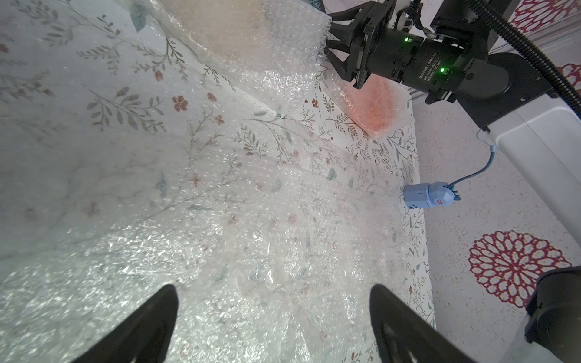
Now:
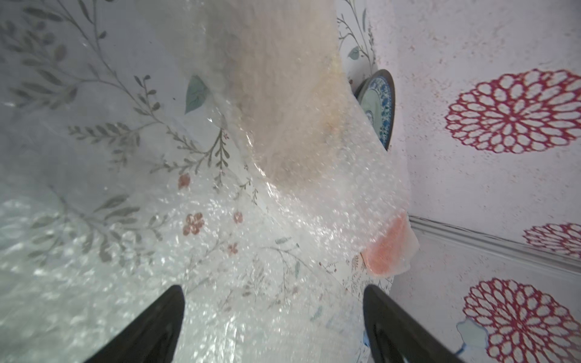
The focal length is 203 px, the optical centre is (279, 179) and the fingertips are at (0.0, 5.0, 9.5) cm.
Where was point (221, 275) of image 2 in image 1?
[220, 138]
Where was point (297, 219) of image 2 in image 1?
[254, 79]
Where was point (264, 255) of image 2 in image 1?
[250, 125]
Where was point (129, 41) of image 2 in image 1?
out of view
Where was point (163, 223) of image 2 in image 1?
[159, 103]
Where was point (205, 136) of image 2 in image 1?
[158, 45]
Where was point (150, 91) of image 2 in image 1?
[109, 23]
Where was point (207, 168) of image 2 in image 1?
[170, 65]
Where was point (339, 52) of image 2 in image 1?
out of view
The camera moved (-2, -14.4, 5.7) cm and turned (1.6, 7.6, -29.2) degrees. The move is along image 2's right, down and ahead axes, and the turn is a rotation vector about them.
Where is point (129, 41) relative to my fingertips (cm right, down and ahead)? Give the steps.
Match in image 1: out of view, so can't triangulate
Estimated depth ≈ 10.3 cm
Right of the camera ≈ -7.6 cm
Down from the camera ≈ -6.6 cm
Offset = (right, down, depth) - fingertips = (-7.6, -6.6, 10.3) - (0.0, 5.0, 9.5) = (-7.6, -11.6, 0.8) cm
Would closing now pinch that exact spot? no
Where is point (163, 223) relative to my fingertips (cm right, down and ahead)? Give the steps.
Match in image 1: (159, 103)
Lens distortion: small
Without the rotation = (159, 103) rotated by (-1.6, -7.6, 29.2) degrees = (179, 45)
Disparity in y = 45 - 223 = -178 px
Pixels from centre = 45 - 179 = -134 px
Depth = (focal length · move down - pixels from centre · move ahead) / disparity = (203 · (-14.4) - (-134) · 5.7) / (-178) = (-2923.2 - (-763.8)) / (-178) = -2159.4 / (-178) = 12.1 cm
Right of the camera ≈ -6.9 cm
Down from the camera ≈ 2.4 cm
Offset = (right, down, depth) - fingertips = (-6.9, 2.4, 12.1) - (0.0, 5.0, 9.5) = (-6.9, -2.6, 2.6) cm
Would closing now pinch that exact spot? no
